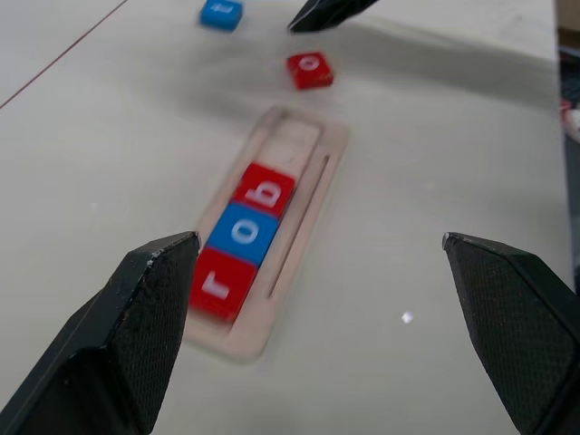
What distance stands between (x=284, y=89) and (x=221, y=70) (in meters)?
0.050

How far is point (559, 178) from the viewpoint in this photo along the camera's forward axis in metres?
0.246

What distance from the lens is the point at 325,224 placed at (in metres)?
0.206

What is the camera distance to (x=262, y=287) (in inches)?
7.13

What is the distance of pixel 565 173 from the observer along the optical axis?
0.820ft

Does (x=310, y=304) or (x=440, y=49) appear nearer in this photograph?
(x=310, y=304)

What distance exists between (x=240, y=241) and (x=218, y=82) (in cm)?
13.3

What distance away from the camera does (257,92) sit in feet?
0.845

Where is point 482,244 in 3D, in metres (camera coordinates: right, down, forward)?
(0.046, 0.006, 0.084)

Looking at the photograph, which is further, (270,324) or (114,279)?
(270,324)

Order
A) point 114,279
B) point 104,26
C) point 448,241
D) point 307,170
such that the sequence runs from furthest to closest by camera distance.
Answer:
point 104,26 > point 307,170 > point 448,241 > point 114,279

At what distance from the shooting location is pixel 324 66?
269mm

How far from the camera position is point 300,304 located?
0.182m

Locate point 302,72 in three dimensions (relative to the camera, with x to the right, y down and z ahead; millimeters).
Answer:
(9, -109, 265)

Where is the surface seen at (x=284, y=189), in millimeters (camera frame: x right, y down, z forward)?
(-3, -17, 211)

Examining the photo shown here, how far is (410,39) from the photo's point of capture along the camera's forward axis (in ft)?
0.996

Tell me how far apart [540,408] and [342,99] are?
23.0 cm

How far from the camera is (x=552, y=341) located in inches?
2.40

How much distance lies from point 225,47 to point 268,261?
0.614 ft

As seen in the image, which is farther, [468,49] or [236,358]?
[468,49]

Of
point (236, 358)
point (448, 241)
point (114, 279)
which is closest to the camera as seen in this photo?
point (114, 279)

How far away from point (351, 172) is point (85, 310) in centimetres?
18.5
